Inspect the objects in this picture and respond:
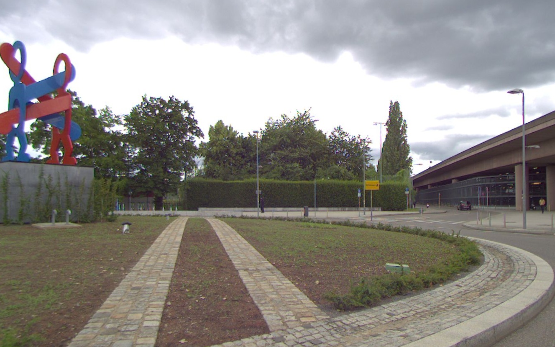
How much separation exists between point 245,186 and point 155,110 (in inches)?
576

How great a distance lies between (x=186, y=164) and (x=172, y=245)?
143ft

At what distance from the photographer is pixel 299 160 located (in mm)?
62001

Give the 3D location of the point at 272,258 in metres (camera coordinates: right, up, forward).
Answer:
(-0.10, -1.69, 8.52)

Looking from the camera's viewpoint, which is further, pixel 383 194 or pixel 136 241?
pixel 383 194

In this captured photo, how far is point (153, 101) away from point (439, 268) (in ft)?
159

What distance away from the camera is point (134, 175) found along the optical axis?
5152 centimetres

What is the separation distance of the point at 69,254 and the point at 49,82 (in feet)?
41.4

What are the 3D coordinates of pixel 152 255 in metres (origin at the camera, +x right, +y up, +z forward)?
(-2.60, -1.65, 8.50)

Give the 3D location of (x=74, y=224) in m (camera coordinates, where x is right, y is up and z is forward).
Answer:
(-7.46, -1.81, 14.98)

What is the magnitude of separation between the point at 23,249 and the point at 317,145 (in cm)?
5469

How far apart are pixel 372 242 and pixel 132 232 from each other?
24.2 ft

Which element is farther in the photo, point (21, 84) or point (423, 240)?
point (21, 84)

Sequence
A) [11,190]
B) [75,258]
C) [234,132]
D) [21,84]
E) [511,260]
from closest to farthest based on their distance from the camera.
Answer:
[75,258]
[511,260]
[11,190]
[21,84]
[234,132]

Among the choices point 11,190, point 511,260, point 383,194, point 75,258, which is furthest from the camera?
point 383,194

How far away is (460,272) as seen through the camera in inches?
301

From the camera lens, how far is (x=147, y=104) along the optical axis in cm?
5172

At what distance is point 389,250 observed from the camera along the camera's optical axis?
34.8 ft

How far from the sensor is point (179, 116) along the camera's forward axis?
51.9m

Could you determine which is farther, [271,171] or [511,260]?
[271,171]

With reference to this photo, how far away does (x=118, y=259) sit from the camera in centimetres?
806

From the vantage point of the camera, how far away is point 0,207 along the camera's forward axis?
14.8 metres

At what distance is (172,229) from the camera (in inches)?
555
